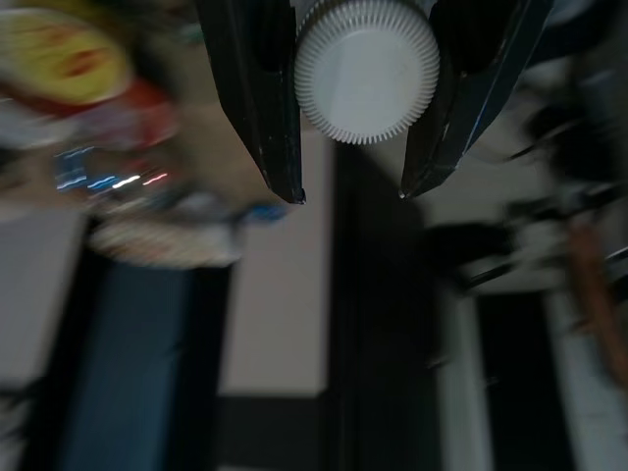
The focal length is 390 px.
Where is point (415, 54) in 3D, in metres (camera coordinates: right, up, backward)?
(0.018, 0.034, -0.070)

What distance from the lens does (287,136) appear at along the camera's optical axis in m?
0.081

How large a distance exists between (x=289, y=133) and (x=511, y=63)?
4.2 cm

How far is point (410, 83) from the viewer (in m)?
0.074

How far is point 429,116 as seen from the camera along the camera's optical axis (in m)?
0.083

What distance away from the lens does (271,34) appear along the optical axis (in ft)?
0.218

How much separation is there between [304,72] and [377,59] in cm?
1.4

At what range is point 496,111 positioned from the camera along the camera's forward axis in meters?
0.074

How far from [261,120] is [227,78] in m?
0.010

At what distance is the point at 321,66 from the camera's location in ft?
0.236

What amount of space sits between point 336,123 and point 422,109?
1.8 cm

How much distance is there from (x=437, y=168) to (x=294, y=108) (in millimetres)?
35

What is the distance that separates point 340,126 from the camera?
3.20 inches

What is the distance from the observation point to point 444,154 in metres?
0.084

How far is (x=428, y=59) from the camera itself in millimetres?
71

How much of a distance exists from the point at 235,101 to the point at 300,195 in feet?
0.114

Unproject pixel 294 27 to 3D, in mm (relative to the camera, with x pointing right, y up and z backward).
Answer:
(-4, 40, -72)

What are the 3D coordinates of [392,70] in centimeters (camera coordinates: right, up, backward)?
(1.5, 3.2, -7.2)
